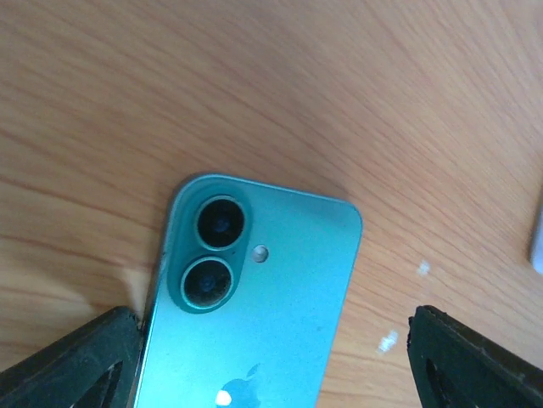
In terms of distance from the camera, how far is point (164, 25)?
8.6 cm

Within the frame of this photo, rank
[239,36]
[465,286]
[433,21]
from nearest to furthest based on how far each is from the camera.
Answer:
[239,36] → [433,21] → [465,286]

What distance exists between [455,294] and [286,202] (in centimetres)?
12.5

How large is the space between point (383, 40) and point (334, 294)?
0.095 metres

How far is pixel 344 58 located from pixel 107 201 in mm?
89

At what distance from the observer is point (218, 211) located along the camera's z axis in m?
0.097

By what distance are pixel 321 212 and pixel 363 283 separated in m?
0.046

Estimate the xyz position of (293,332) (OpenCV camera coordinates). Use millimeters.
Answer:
(9, 45, 117)

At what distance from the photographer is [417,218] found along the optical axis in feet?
0.486

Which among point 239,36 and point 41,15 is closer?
point 41,15

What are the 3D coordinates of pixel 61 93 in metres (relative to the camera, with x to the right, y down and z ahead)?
(-0.050, -0.027, 0.079)

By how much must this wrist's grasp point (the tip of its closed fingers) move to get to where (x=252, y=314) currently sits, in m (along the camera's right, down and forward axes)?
(-0.007, 0.001, 0.013)

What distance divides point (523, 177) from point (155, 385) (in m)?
0.207

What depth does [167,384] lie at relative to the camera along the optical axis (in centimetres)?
10.0

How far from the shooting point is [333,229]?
117mm

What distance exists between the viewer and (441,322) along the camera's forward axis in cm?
7.8

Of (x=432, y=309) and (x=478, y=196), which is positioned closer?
(x=432, y=309)

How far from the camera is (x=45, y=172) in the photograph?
8.1cm

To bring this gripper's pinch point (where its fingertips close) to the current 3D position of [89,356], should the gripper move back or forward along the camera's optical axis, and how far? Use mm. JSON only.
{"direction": "back", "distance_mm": 25}

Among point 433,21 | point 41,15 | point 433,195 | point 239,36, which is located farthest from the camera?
point 433,195

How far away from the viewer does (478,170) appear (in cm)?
16.2

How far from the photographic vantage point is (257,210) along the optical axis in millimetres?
103

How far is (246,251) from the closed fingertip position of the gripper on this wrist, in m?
0.024

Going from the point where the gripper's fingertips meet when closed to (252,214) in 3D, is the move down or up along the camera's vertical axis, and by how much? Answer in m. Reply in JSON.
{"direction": "up", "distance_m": 0.032}

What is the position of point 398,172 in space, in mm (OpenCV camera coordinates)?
(53, -14, 137)

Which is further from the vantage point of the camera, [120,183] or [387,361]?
[387,361]

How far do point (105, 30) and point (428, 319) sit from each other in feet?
0.351
